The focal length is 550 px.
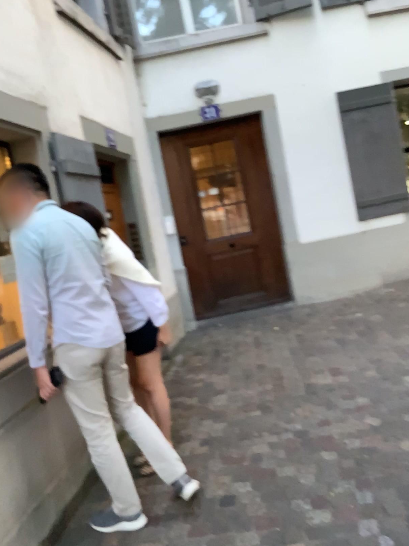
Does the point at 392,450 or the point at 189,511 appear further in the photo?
the point at 392,450

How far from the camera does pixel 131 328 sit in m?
3.01

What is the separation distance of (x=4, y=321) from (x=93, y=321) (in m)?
1.21

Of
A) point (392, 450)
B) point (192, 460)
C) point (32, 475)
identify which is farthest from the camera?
point (192, 460)

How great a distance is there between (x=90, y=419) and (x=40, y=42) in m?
2.33

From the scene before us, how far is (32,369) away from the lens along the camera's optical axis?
2.44 meters

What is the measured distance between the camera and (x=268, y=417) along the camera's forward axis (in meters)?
3.42

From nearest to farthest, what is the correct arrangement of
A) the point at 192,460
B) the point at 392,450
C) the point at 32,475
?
the point at 32,475 → the point at 392,450 → the point at 192,460

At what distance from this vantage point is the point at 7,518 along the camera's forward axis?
7.35 feet

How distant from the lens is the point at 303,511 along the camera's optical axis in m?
2.40

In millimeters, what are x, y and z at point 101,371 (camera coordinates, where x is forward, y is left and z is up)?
(2437, 460, -437)

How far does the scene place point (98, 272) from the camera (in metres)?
2.45

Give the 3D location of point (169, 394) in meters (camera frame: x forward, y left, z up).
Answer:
(4.23, 0.27, -0.93)

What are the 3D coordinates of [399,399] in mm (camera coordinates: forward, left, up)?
(3237, -1139, -736)

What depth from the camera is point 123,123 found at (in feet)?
15.2

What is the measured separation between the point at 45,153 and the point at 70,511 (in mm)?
1973

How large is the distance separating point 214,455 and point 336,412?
0.77 metres

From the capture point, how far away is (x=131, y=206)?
15.7 feet

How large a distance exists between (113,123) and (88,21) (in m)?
0.78

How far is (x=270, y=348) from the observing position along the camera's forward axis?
4.78m

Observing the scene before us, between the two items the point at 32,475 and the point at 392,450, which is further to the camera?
the point at 392,450

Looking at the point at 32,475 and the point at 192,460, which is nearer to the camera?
the point at 32,475

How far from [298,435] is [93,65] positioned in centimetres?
312
